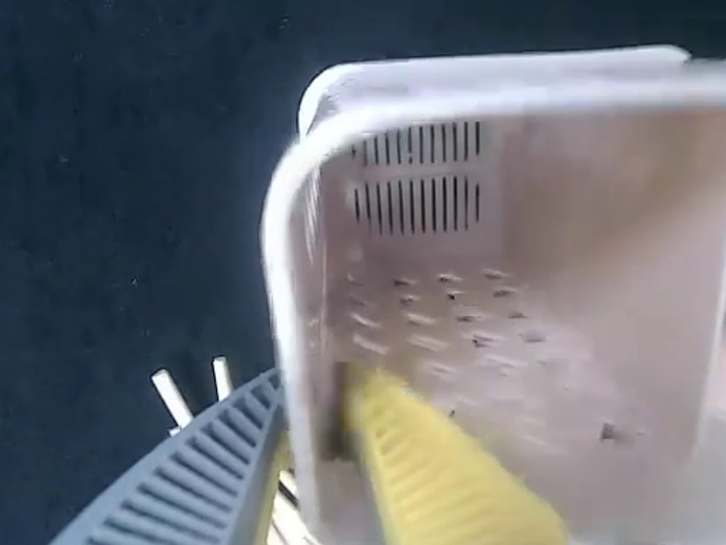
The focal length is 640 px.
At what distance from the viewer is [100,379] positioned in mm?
252

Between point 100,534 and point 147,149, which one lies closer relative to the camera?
point 100,534

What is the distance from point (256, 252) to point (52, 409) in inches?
3.97

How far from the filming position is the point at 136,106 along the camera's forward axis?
23.1 cm

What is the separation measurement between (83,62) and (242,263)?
86 mm

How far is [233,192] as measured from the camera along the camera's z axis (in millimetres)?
239

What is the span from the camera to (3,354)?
0.248 meters

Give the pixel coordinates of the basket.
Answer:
(600,236)

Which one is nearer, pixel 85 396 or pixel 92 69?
pixel 92 69

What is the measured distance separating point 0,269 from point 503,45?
199mm

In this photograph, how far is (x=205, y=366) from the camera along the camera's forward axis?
0.252 meters

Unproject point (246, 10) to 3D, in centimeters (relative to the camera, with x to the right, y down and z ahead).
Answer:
(-4.0, -8.9, 22.6)

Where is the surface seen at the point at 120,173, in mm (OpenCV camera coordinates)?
(-86, -35, 236)

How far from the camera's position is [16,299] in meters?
0.244

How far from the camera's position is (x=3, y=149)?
23.2cm

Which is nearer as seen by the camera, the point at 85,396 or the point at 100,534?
the point at 100,534

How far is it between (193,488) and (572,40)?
0.674 feet

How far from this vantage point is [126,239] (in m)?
0.241
